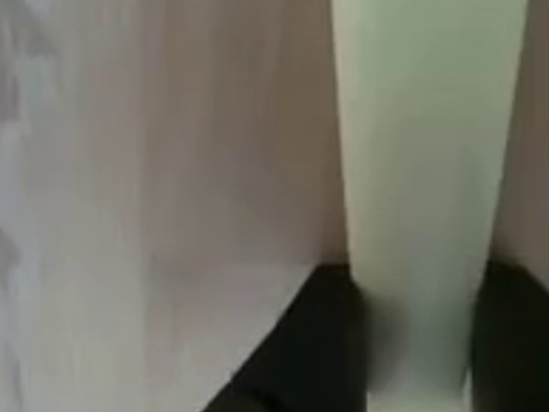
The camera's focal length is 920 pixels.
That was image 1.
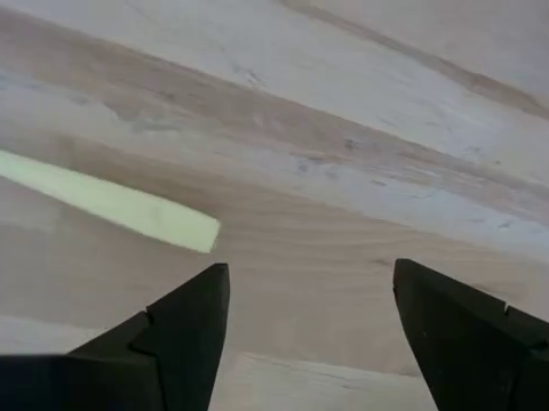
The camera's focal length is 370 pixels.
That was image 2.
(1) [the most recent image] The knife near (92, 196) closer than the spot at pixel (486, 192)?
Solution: yes
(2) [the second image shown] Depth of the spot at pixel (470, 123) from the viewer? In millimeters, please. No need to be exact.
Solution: 210 millimetres
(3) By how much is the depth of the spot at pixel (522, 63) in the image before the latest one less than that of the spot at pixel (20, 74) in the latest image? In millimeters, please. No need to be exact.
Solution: 73 millimetres
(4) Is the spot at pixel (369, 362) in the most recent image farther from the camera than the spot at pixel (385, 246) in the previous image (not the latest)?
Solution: yes
